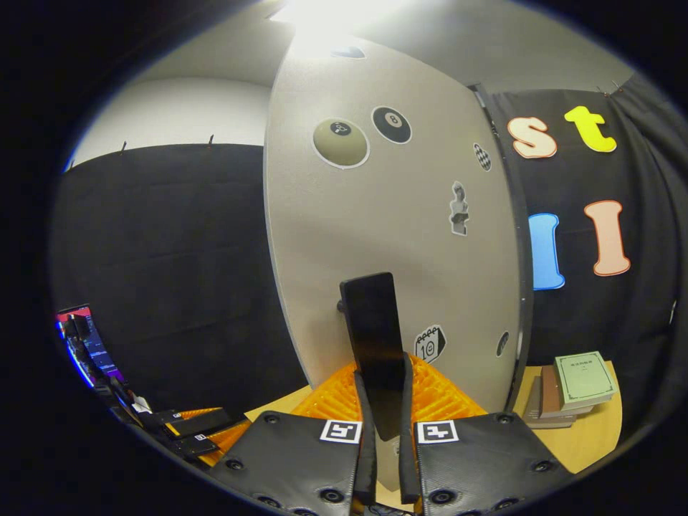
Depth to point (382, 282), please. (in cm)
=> 11.1 cm
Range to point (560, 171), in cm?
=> 51.8 cm
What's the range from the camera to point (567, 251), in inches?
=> 20.9 in
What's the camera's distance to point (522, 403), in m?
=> 0.384 m
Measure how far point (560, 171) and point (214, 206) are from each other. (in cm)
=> 139.9 cm
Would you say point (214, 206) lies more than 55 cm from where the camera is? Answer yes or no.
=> Yes
